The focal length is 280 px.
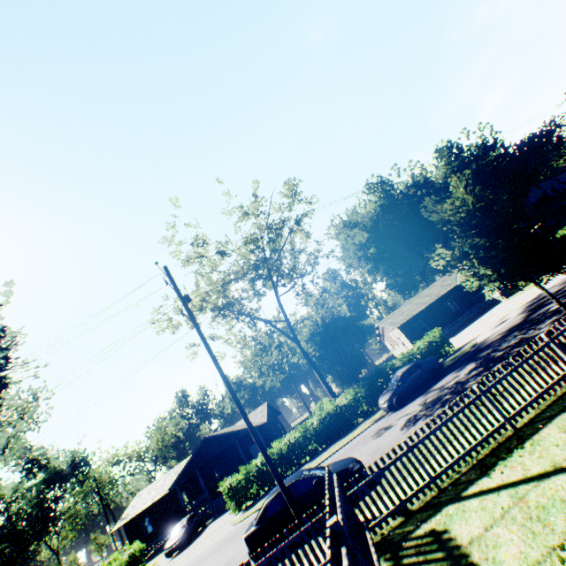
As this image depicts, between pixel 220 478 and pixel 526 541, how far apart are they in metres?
43.1

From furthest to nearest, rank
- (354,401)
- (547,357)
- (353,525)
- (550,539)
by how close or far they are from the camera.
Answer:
(354,401)
(547,357)
(353,525)
(550,539)

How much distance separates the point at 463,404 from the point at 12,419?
20926 millimetres

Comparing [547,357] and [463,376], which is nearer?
[547,357]

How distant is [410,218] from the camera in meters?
60.9

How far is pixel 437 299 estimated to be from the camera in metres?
37.8

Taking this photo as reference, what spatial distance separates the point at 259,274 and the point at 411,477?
22461 millimetres

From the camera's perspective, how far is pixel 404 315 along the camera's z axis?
38281 mm

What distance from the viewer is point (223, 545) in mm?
15672

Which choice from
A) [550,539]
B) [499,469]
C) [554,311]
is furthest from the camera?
[554,311]

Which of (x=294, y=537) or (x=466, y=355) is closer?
(x=294, y=537)

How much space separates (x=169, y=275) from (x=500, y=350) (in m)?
17.2

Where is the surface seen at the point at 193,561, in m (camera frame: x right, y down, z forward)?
(-5.32, 16.48, 16.77)

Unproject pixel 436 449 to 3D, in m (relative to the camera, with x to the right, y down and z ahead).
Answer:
(4.03, 4.38, 7.43)

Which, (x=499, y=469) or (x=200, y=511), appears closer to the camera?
(x=499, y=469)

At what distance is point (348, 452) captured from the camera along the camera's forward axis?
16.2 metres

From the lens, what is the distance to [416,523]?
21.3 ft

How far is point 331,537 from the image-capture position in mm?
3832

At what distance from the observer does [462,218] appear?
11.4 metres

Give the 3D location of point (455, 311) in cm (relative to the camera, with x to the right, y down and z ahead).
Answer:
(2245, 375, 3694)

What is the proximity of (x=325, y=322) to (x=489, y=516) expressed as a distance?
56.9 m

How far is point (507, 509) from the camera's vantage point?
5148 millimetres

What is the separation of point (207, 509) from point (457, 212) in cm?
3446
